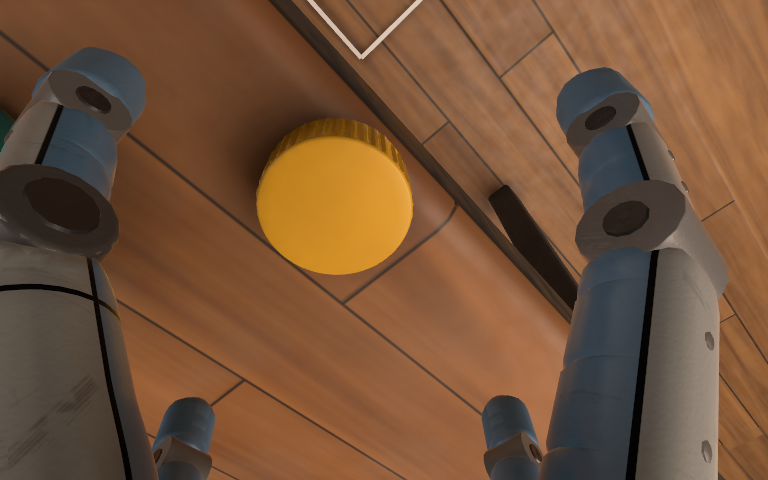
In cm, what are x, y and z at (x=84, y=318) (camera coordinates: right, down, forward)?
(-3.3, 0.9, 5.0)

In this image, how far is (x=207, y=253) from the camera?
6.57 inches

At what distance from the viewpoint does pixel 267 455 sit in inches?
9.00

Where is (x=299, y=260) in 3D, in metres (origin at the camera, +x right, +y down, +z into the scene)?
(-0.027, 0.007, 0.149)

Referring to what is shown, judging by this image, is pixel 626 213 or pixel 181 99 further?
pixel 181 99

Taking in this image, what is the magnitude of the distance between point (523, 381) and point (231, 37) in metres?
0.181

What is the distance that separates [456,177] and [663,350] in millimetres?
1021

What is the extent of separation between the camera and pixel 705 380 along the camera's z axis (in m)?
0.049

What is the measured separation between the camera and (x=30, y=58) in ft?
0.429

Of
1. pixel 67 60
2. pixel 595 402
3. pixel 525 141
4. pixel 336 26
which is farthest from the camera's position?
pixel 525 141

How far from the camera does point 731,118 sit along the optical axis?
1008mm

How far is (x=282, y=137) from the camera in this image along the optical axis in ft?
0.479

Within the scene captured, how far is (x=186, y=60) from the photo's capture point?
0.133 metres

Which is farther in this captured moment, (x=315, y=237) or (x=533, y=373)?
(x=533, y=373)

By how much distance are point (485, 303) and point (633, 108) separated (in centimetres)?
11.7

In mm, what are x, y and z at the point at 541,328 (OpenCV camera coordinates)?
(67, 37, 195)

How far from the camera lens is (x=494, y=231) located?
0.195 metres

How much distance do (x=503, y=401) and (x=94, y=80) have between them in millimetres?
138

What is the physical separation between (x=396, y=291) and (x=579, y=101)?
10.7cm

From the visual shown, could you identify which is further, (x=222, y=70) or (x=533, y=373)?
(x=533, y=373)

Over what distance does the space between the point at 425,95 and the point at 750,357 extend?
1.306 m

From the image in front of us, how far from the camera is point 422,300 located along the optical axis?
183 millimetres

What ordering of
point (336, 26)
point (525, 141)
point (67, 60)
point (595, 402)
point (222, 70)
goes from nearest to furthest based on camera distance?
point (595, 402) < point (67, 60) < point (222, 70) < point (336, 26) < point (525, 141)
